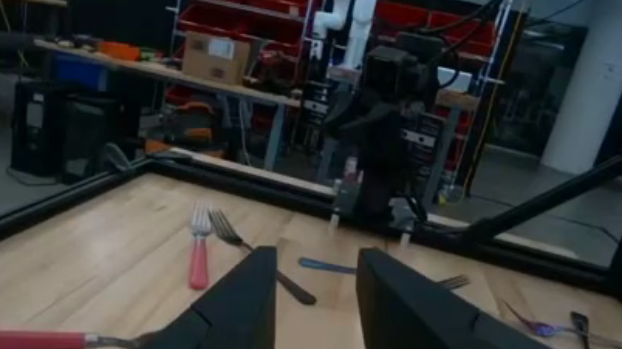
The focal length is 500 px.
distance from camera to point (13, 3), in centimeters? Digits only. 363.8
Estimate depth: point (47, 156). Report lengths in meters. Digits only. 2.882
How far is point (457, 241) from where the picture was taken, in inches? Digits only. 29.7
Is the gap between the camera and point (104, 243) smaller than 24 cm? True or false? False
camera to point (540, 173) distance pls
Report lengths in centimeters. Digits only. 526.3
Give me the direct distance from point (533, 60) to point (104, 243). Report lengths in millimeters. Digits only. 5317
